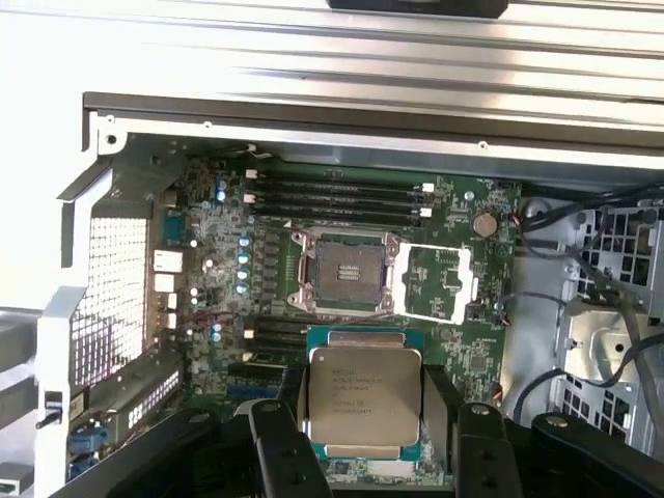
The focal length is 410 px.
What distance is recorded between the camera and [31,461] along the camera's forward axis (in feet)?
1.306

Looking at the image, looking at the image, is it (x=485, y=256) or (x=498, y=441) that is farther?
(x=485, y=256)

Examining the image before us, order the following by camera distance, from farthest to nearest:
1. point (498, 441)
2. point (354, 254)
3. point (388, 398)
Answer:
1. point (354, 254)
2. point (388, 398)
3. point (498, 441)

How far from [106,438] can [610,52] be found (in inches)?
19.77

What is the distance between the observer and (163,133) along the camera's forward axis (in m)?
0.207

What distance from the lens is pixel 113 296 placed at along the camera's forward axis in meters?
0.283

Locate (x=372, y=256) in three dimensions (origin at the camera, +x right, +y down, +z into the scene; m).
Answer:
(0.035, 0.002, 0.358)

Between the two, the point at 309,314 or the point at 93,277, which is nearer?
the point at 93,277

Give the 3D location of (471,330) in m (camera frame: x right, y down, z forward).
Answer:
(0.124, 0.068, 0.366)

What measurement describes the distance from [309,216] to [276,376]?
0.144 metres

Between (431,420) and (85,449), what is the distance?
22.7 cm

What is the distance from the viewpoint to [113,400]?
0.910ft

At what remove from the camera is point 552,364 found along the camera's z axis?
0.383m

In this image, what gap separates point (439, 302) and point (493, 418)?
0.264 metres

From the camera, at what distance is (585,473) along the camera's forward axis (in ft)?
0.315

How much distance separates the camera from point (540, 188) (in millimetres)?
367

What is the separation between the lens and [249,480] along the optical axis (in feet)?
0.341

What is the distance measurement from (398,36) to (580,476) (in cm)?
36.3

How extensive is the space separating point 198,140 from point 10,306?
27.5 cm

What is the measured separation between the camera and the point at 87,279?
230 mm

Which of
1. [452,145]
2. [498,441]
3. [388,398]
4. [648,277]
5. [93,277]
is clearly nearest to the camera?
[498,441]

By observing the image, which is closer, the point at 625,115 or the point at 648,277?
the point at 648,277

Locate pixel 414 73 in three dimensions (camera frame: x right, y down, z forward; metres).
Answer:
(0.073, -0.162, 0.366)
